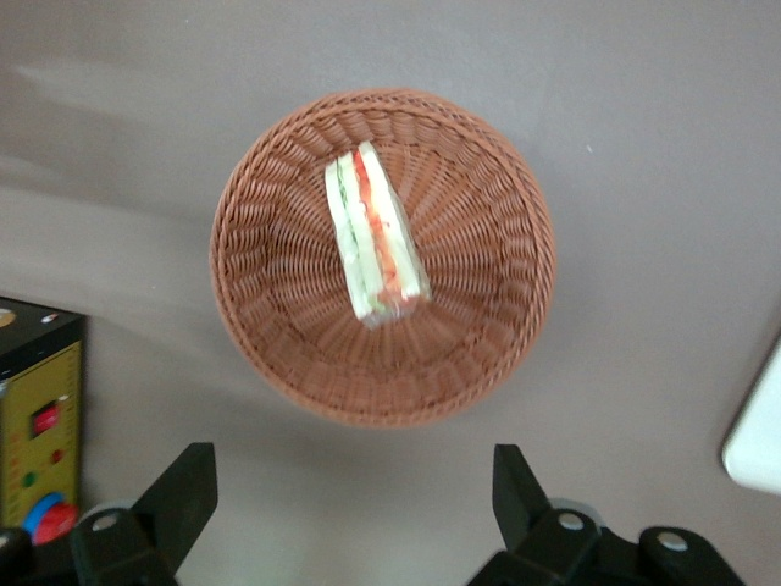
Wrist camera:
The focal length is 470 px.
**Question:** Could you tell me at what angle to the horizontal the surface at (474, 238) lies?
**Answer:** 8 deg

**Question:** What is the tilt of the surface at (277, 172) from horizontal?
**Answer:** 53 deg

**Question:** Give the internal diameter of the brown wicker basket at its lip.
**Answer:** 0.27 m

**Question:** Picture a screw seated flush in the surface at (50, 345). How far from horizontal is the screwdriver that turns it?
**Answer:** 1 deg

